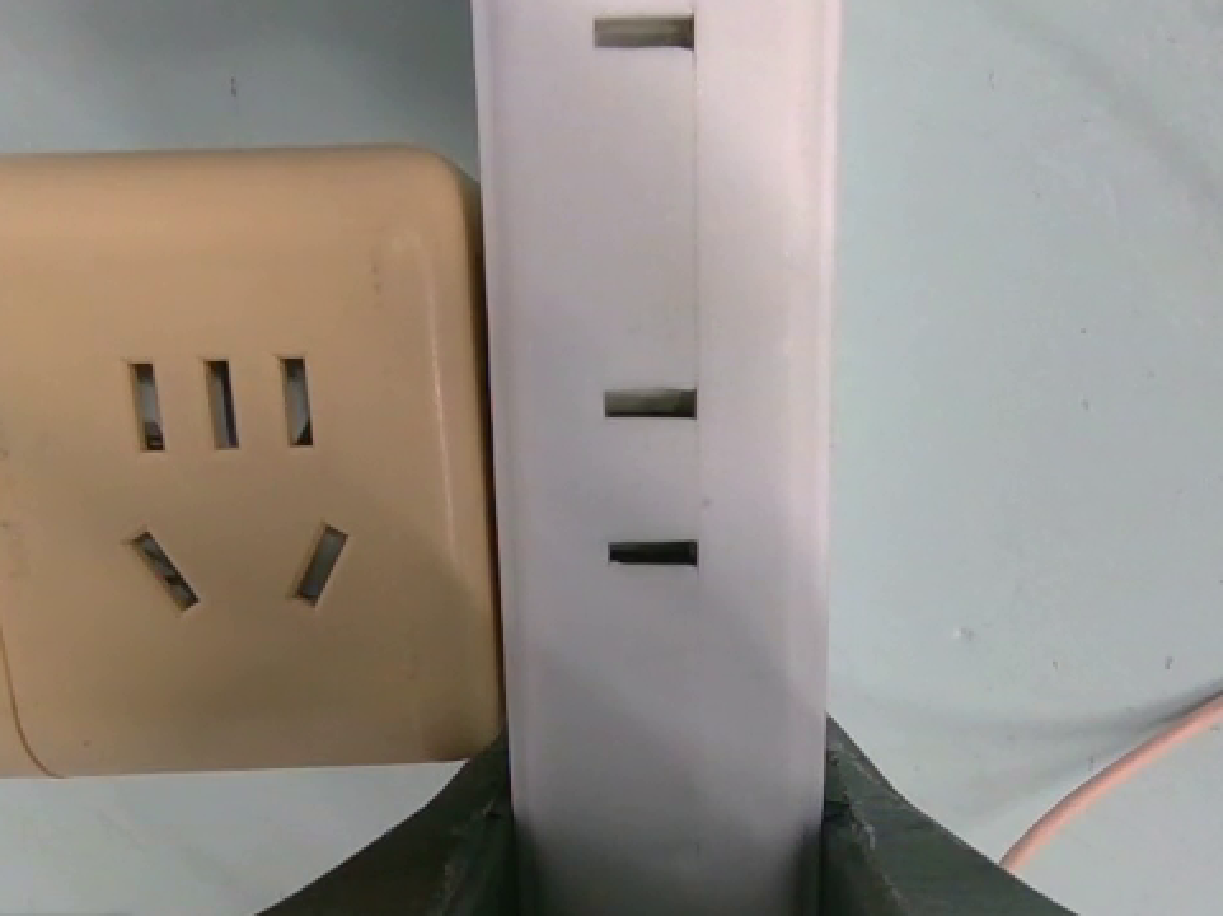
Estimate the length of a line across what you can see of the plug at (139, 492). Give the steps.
True size ~ 5.4 cm
Edge pixels: (126, 157), (151, 769)
Size in pixels = sqrt((151 - 126)**2 + (769 - 157)**2) = 613 px
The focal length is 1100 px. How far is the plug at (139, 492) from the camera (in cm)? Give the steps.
Distance = focal length * true size / size in pixels = 1100 * 5.4 / 613 = 9.7 cm
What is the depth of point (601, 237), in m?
0.090
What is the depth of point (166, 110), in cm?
18.1
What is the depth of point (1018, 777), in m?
0.183
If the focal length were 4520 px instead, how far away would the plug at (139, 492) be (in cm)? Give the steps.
Distance = focal length * true size / size in pixels = 4520 * 5.4 / 613 = 39.8 cm
